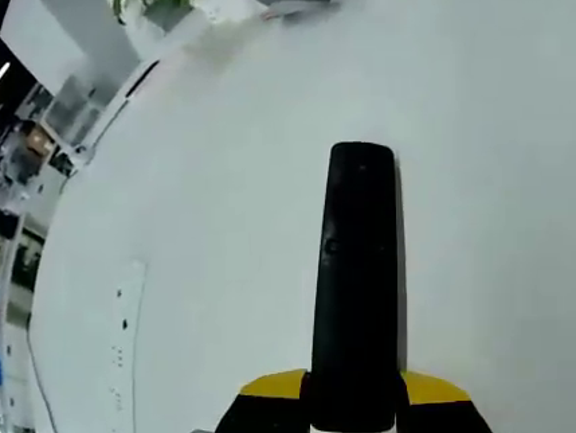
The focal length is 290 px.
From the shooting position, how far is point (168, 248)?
0.226 m

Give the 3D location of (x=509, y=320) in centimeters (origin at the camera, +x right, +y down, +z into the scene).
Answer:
(9.9, 4.8, 9.4)

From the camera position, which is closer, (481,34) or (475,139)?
(475,139)

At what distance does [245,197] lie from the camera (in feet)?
0.672

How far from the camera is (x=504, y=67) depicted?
15.1 cm

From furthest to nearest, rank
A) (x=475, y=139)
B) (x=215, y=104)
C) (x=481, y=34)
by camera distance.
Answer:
(x=215, y=104), (x=481, y=34), (x=475, y=139)

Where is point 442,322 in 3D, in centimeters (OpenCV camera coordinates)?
(7.0, 5.0, 11.1)

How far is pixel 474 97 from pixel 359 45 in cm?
13.2

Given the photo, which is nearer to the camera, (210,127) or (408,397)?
(408,397)

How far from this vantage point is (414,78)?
0.604 feet

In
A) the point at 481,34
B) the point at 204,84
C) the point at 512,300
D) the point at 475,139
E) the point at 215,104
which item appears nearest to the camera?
the point at 512,300

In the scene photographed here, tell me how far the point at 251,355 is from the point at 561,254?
0.588 ft

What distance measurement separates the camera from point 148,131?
368mm

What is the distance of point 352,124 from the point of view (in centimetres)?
18.9

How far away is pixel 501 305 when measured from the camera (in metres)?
0.099

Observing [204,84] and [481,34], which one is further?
[204,84]

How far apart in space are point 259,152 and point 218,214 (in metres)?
0.057

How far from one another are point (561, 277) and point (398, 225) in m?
0.093

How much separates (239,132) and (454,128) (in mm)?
176

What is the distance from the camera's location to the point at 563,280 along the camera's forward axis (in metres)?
0.086

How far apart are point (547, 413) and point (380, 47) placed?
0.297 m

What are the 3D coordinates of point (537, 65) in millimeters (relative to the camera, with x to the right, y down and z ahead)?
(190, -131, 138)

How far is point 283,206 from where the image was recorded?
0.184 metres
